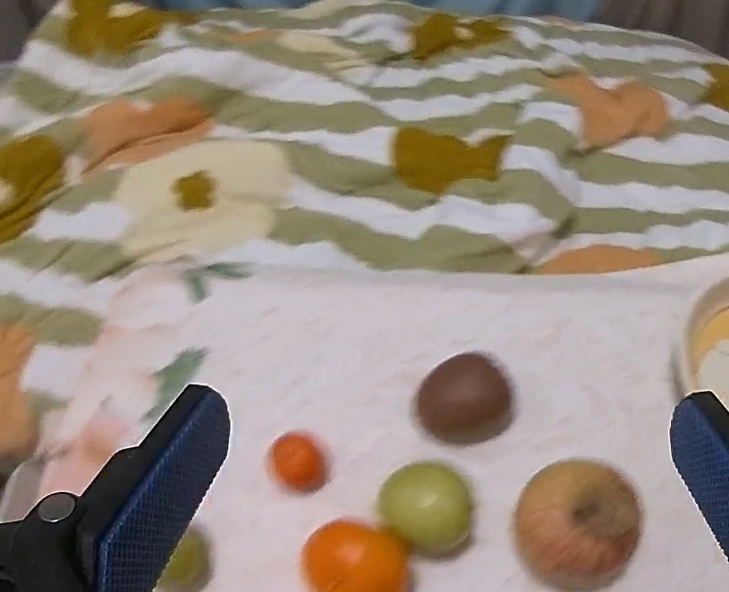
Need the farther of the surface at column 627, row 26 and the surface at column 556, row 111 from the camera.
The surface at column 627, row 26

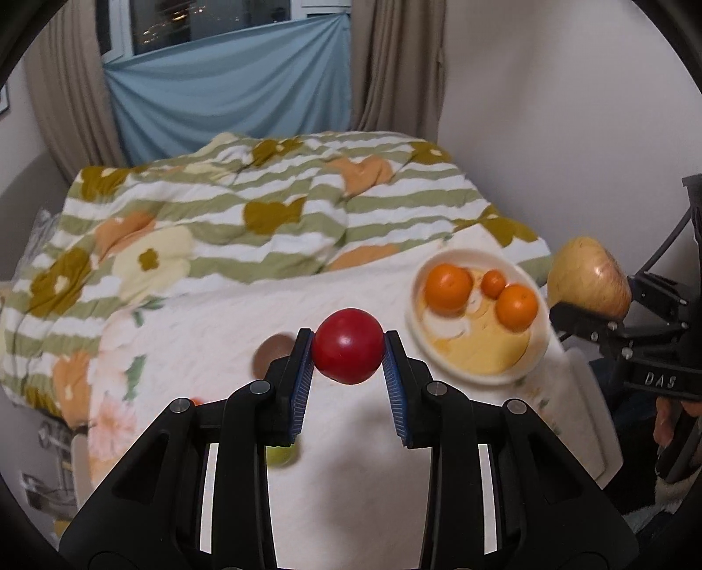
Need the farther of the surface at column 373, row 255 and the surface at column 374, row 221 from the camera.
The surface at column 374, row 221

